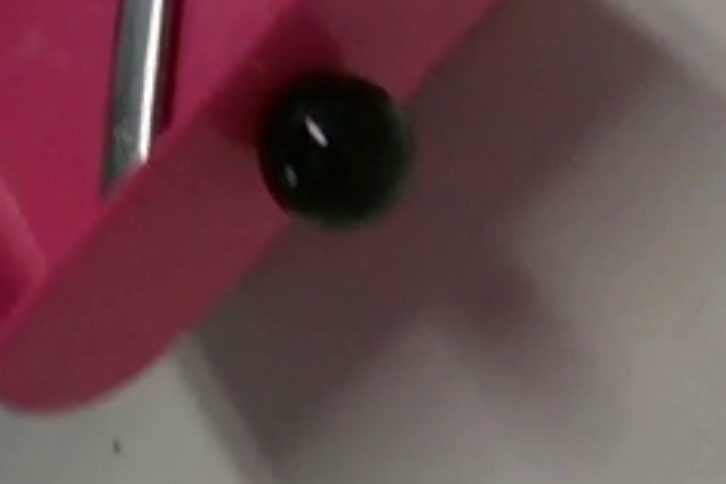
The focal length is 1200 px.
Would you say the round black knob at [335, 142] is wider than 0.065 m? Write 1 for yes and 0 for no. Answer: 0
